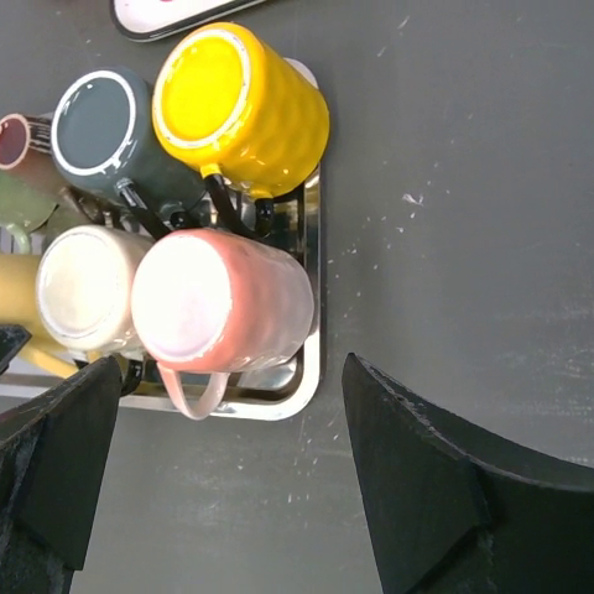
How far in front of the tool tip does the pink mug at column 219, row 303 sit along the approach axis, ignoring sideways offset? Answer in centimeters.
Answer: 8.4 cm
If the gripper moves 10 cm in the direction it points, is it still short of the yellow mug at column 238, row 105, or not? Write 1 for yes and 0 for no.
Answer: 1
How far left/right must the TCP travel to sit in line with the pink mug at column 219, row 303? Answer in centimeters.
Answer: Left 0.9 cm
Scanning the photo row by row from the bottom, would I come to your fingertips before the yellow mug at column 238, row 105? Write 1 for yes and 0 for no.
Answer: 1
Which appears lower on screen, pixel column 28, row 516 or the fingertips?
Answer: Pixel column 28, row 516
